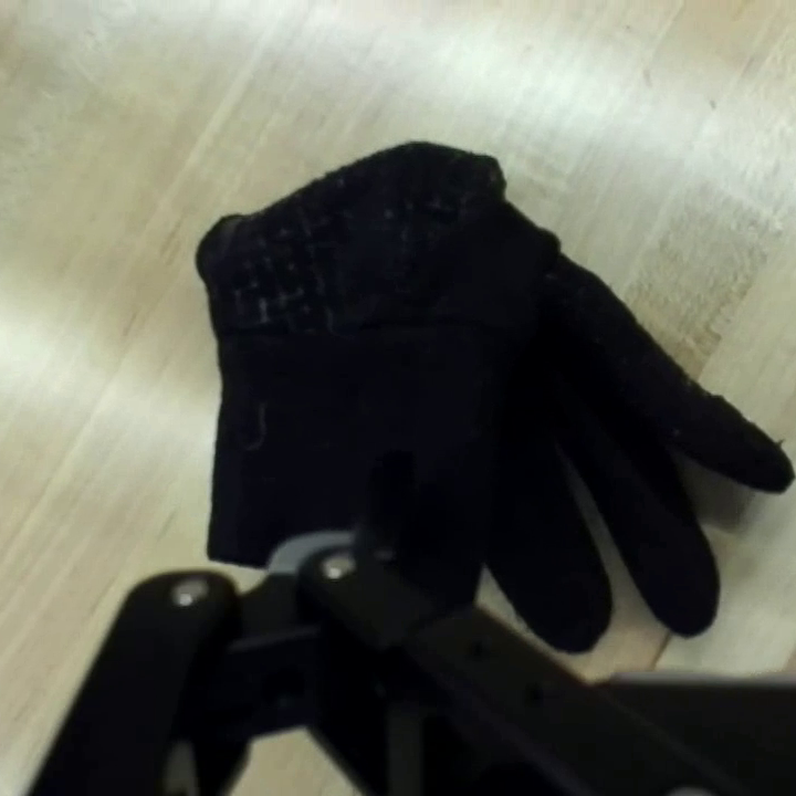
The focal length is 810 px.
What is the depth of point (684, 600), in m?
0.189
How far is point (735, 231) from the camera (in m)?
0.209
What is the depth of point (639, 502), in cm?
18.8
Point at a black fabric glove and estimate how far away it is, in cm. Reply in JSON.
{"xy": [423, 341], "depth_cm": 16.0}
